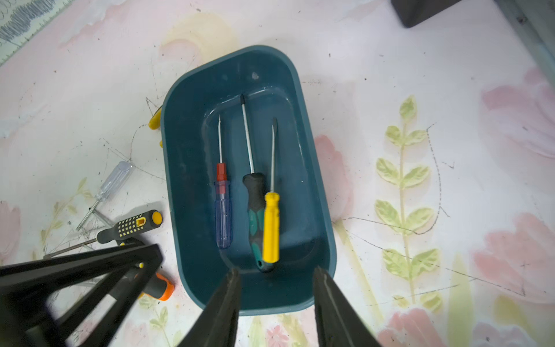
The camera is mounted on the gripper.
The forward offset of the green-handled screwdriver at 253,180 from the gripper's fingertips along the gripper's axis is 14.8 cm.
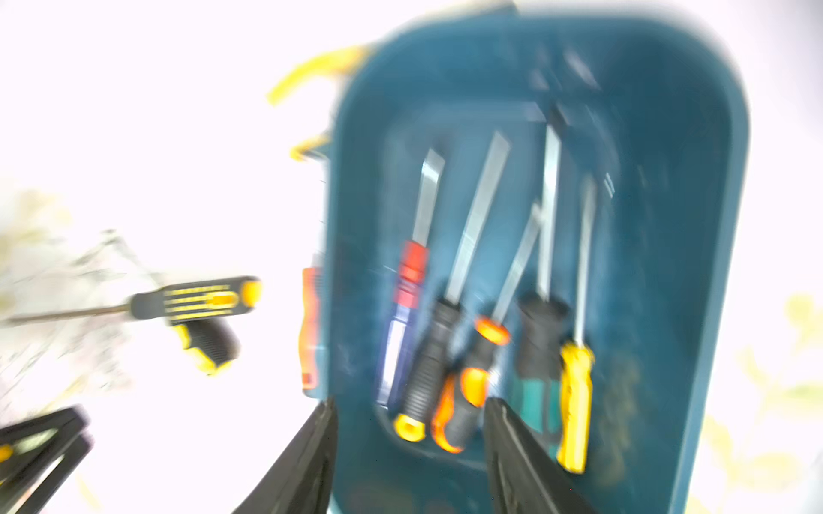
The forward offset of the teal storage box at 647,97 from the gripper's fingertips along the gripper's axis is 9.0 cm.
